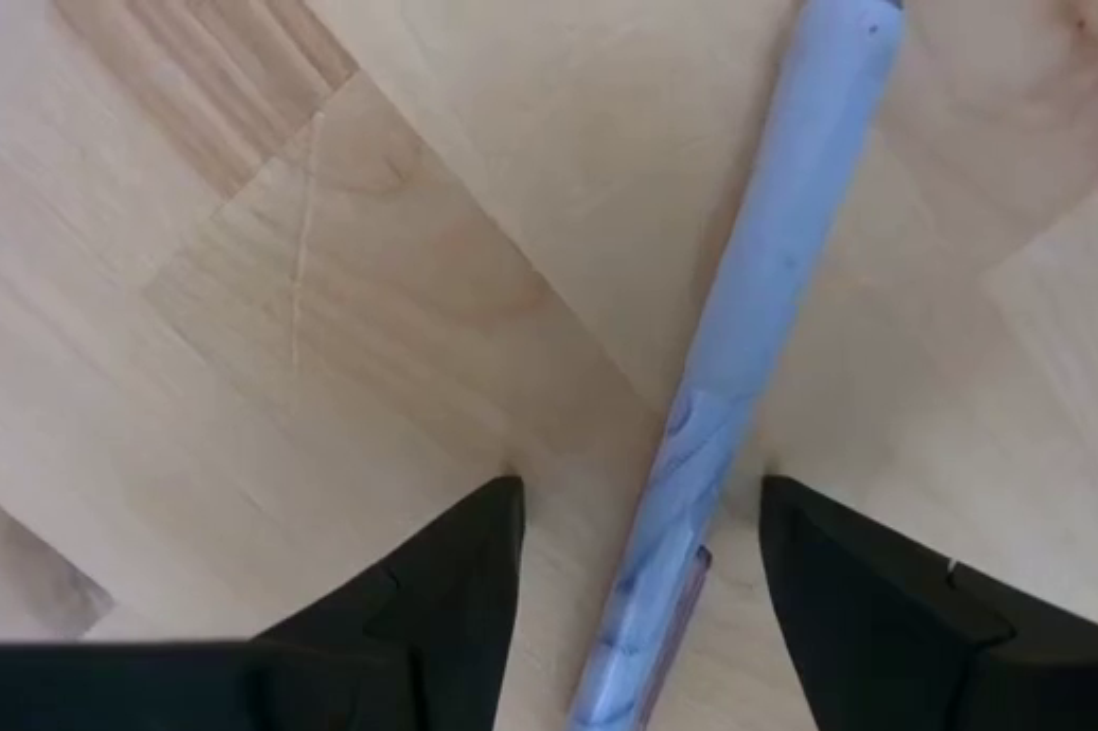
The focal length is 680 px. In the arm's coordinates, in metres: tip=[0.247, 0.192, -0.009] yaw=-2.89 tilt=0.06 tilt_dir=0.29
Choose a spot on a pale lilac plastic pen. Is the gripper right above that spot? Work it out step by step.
Pale lilac plastic pen: at (738, 363)
Going straight down, the gripper lands at: (635, 500)
Gap right in the image ≈ 0.013 m
Gap up in the image ≈ 0.027 m
Image right, in the arm's axes = (cos(yaw), sin(yaw)) = (cos(-2.89), sin(-2.89)) = (-0.969, -0.249)
Image up, in the arm's axes = (-sin(yaw), cos(yaw)) = (0.249, -0.969)
Move = gap right × image right + gap up × image up = 0.013 × (-0.969, -0.249) + 0.027 × (0.249, -0.969) = (-0.006, -0.029) m
New position = tip + move = (0.247, 0.192) + (-0.006, -0.029) = (0.241, 0.163) m
Length of the move = √((-0.006)² + (-0.029)²) = 0.030 m
Lined up (within 0.02 m)? 0.030 ≥ 0.02, so no
